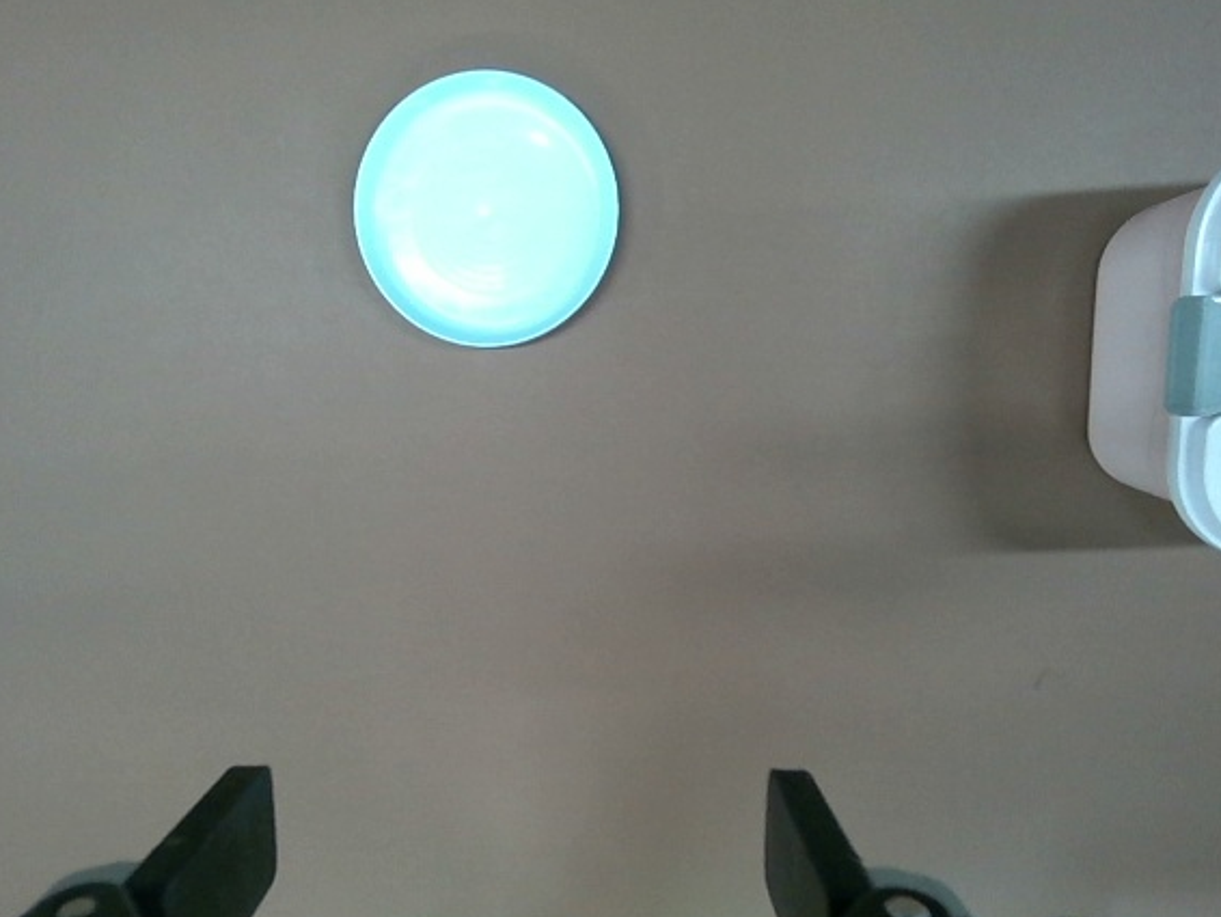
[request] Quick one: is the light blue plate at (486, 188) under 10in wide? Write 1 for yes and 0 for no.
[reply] 1
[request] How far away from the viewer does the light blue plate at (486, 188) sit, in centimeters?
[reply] Roughly 58.8cm.
